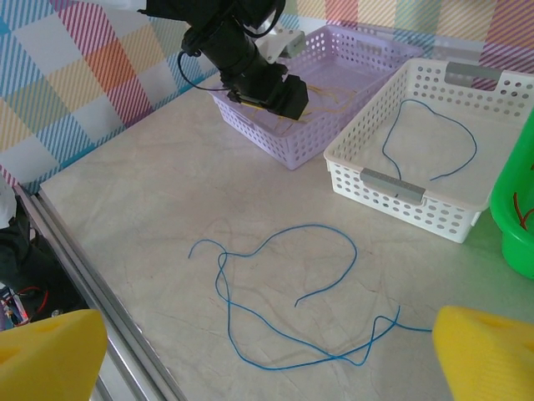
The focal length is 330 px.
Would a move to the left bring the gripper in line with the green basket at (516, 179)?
No.
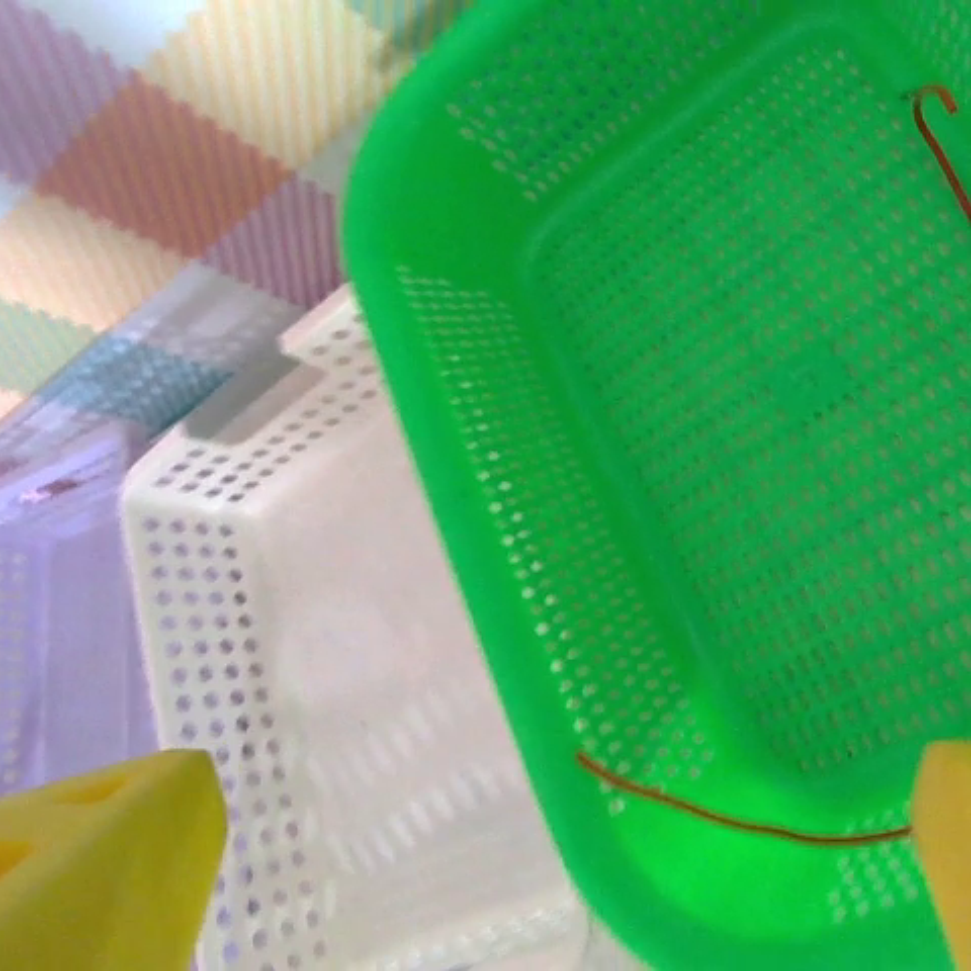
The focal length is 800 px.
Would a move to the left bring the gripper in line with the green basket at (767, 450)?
No.
